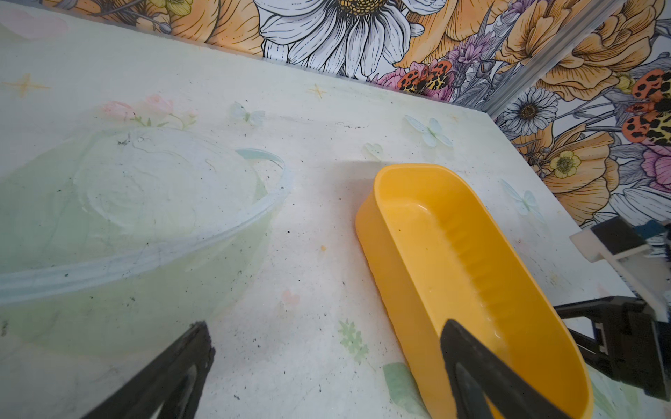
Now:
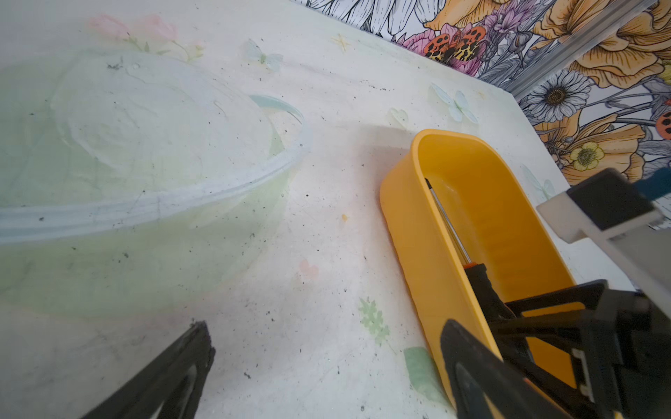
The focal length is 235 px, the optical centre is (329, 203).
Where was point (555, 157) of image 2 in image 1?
[535, 168]
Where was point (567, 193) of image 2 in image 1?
moved
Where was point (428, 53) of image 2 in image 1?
[402, 87]
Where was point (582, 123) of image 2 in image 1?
[555, 133]
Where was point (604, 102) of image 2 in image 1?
[572, 113]
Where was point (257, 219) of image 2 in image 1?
[243, 257]
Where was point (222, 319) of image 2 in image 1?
[214, 348]
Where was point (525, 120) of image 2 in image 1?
[502, 136]
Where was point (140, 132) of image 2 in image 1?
[144, 194]
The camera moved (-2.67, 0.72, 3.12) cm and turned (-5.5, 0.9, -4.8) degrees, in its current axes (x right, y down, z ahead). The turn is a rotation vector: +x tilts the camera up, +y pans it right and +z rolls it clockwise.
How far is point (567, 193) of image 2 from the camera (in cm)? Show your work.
In image 1: it moved, so can't triangulate
Depth by eye ≈ 16.9 cm
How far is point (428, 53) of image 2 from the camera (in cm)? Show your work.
In image 1: (402, 87)
Lens distortion: small, but non-square pixels can throw off triangulation
Depth by eye ≈ 51.7 cm
